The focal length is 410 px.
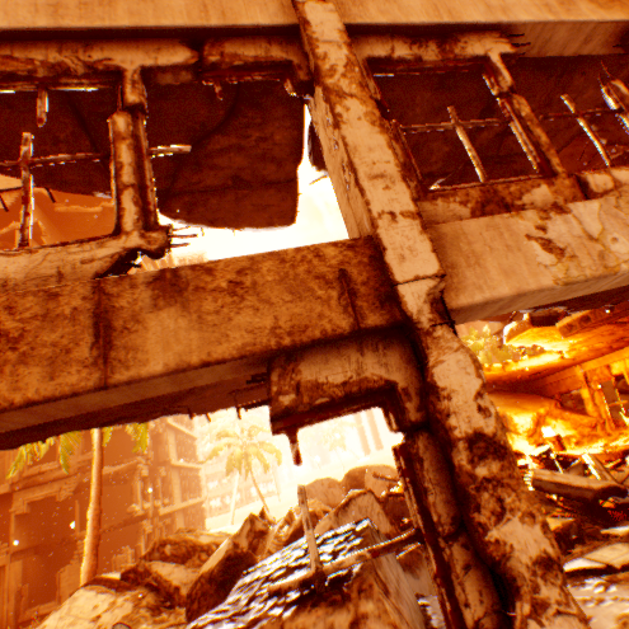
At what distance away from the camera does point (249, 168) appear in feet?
18.6

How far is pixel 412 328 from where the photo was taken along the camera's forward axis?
263 centimetres

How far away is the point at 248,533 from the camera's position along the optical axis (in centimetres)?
780

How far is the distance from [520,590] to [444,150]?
5601 mm

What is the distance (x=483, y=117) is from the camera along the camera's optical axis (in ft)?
18.0

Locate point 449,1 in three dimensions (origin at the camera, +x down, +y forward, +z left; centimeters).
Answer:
(-340, 401, -147)

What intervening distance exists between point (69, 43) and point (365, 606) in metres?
4.52

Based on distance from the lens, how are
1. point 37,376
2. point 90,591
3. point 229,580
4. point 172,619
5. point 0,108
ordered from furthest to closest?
point 90,591, point 172,619, point 229,580, point 0,108, point 37,376

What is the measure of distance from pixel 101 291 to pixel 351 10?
3529 millimetres

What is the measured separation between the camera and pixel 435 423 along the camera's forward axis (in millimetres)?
2481

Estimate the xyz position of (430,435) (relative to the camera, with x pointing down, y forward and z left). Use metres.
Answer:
(0.73, 2.52, -0.72)

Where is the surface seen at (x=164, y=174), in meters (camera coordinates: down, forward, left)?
(-1.90, 5.51, 1.99)

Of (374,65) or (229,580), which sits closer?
(374,65)

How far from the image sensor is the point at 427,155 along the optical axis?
6.00 metres

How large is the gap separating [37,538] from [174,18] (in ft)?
92.4

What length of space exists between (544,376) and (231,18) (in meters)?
16.6

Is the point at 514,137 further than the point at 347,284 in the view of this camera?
Yes

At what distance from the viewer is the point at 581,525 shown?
6021 mm

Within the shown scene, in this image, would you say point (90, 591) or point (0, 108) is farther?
point (90, 591)

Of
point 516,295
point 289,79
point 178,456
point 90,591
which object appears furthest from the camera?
point 178,456

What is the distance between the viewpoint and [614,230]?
310 centimetres

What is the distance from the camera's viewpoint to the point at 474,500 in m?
2.29

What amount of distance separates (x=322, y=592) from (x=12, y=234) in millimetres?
32695
